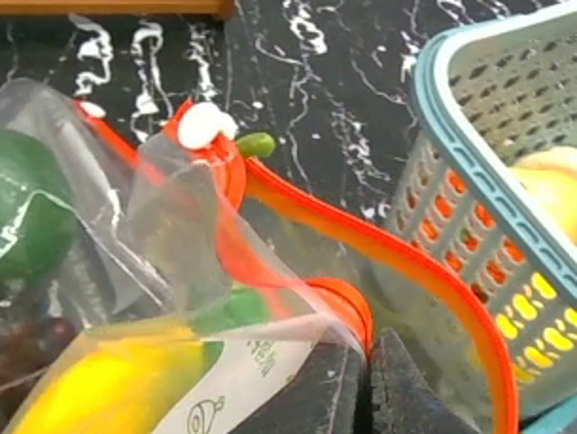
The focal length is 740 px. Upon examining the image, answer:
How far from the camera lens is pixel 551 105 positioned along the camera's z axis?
0.49m

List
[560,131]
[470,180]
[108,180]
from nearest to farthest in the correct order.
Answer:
[470,180], [108,180], [560,131]

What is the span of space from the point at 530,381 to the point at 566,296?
0.285ft

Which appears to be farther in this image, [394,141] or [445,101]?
[394,141]

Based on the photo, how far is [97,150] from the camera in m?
0.44

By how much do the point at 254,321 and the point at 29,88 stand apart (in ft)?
1.17

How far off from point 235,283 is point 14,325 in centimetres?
21.6

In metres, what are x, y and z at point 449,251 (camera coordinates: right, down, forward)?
(0.081, 0.017, 0.367)

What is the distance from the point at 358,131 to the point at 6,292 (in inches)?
11.87

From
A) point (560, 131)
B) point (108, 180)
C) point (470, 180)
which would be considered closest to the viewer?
point (470, 180)

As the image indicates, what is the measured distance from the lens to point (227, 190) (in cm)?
19.3

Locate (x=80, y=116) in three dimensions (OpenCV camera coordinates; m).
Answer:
(-0.126, -0.061, 0.473)

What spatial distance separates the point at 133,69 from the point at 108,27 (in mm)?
44

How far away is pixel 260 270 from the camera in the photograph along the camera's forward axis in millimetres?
157

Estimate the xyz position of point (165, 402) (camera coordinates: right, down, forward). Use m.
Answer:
(-0.027, 0.041, 0.164)

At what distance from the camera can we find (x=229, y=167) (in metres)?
0.20

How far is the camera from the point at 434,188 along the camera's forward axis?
35.6 cm

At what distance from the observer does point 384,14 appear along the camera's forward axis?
2.150ft

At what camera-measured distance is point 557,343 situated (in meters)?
0.34

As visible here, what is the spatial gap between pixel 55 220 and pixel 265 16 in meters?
0.33

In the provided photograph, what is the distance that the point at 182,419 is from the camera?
6.10 inches

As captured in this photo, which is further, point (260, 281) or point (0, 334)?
point (0, 334)
